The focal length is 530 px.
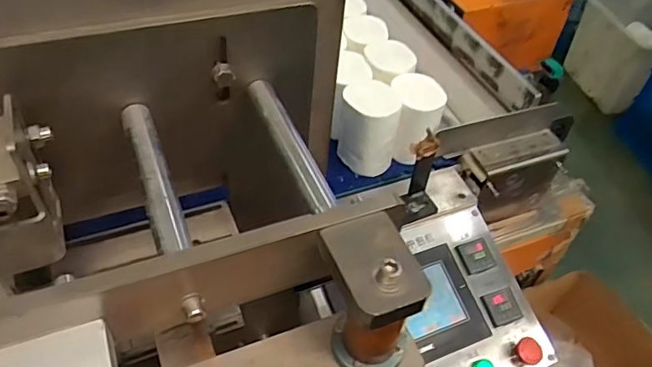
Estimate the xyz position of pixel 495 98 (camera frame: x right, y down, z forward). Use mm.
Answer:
(326, -164, 1026)

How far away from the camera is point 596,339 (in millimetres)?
1277

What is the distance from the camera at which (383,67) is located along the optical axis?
89.3cm

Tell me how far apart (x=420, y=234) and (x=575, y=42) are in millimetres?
2160

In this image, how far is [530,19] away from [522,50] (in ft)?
0.257

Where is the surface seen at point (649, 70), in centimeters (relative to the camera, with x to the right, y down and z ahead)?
(127.1, -44.3, 209.7)

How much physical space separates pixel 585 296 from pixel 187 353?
104.5 centimetres

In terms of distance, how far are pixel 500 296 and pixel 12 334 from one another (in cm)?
64.6

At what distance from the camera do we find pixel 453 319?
2.475 feet

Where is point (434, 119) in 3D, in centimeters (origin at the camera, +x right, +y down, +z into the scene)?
(17.2, -10.1, 84.3)

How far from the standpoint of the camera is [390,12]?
3.967 ft

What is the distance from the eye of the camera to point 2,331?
0.313 meters

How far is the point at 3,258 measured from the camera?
0.409 m

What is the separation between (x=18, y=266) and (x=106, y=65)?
0.584 ft

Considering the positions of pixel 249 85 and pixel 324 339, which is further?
pixel 249 85

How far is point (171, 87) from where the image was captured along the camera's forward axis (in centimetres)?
47.7

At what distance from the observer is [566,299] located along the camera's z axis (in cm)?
129.5

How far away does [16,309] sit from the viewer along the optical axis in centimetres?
31.4

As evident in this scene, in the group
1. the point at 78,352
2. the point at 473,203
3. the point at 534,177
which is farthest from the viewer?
the point at 534,177

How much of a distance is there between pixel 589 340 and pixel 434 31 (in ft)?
2.718

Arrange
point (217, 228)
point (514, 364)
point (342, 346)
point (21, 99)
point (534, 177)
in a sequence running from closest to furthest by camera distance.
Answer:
point (342, 346), point (21, 99), point (217, 228), point (514, 364), point (534, 177)

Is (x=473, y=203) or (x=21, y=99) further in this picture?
(x=473, y=203)
